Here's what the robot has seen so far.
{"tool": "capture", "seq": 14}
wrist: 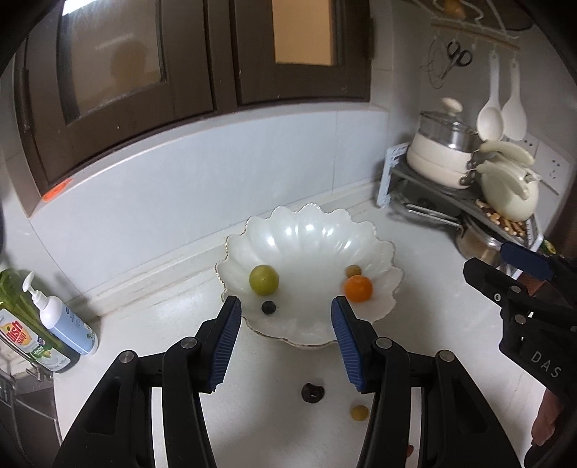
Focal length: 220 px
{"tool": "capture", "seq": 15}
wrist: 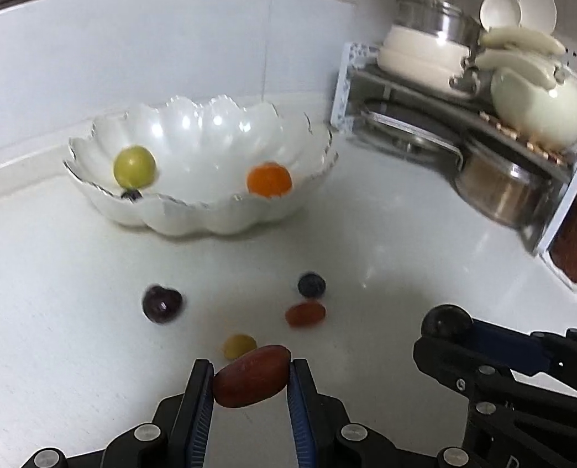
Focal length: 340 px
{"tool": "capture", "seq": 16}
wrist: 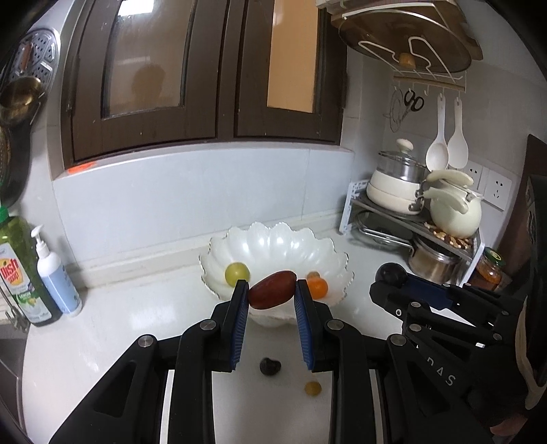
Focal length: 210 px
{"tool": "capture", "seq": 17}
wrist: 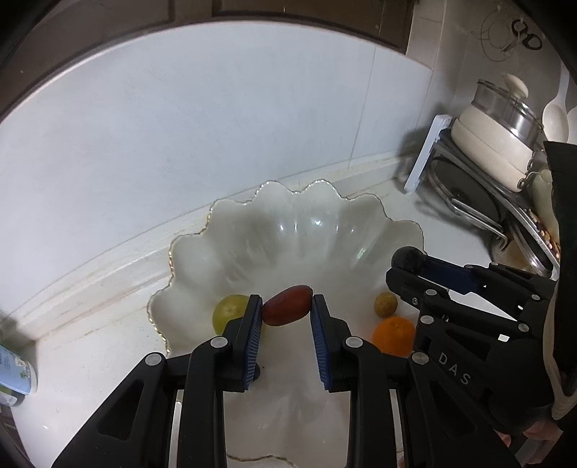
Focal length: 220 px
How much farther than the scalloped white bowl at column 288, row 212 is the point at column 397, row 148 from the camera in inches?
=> approximately 4.3in
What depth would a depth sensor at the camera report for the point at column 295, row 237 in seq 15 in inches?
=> approximately 13.0in
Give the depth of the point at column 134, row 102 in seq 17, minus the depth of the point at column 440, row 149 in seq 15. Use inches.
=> -14.6in
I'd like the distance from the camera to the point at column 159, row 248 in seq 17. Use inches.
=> approximately 8.5in
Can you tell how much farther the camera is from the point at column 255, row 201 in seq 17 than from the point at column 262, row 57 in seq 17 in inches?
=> approximately 3.9in
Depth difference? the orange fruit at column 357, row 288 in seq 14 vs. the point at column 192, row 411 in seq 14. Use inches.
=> approximately 10.8in
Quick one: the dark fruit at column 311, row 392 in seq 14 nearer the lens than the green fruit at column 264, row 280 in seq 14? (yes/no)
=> yes
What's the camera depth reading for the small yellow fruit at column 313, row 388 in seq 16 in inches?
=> approximately 8.5in
